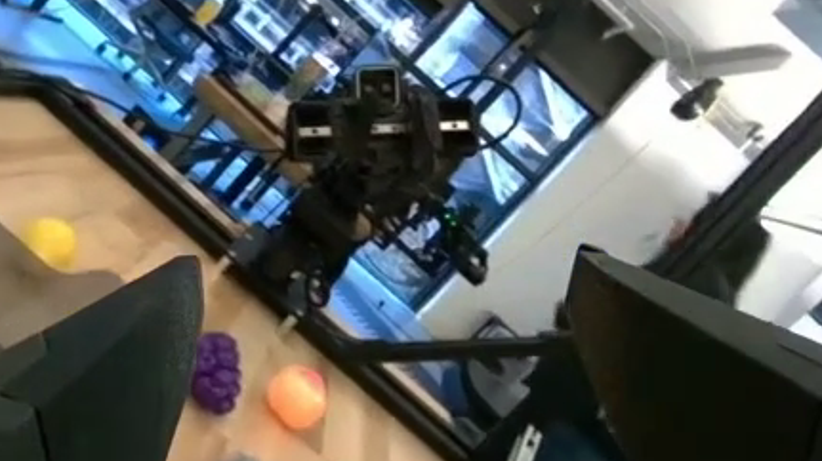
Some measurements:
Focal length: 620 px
The remaining forward travel before the fingers are even with the lemon is thirty centimetres.
I need to move sideways to line up with the lemon, and the move is twenty-one centimetres left.
